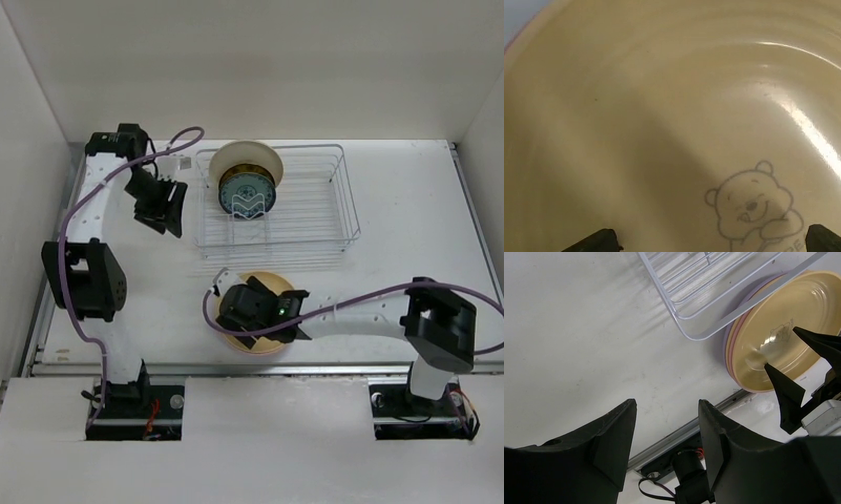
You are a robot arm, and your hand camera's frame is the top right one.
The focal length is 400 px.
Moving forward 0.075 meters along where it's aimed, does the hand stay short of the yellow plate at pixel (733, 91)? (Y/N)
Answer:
N.
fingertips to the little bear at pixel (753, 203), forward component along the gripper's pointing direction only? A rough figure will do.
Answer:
0.02 meters.
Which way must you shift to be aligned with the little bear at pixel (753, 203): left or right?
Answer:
Right.
